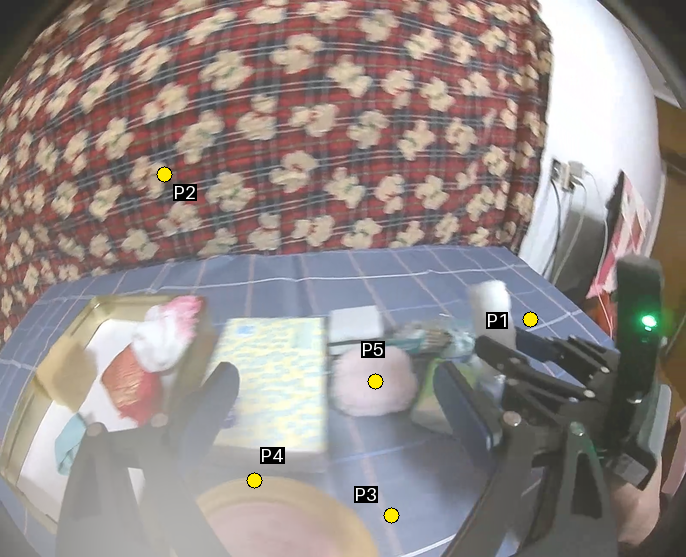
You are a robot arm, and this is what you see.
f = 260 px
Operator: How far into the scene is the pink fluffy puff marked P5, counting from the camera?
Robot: The pink fluffy puff marked P5 sits 20.7 cm from the camera.
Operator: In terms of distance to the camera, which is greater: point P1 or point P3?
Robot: Of the two, point P1 and point P3, the farther is point P1.
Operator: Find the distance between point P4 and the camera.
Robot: From the lens, point P4 is about 12.3 cm away.
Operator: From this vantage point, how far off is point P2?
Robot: Point P2 is at a depth of 32.3 cm.
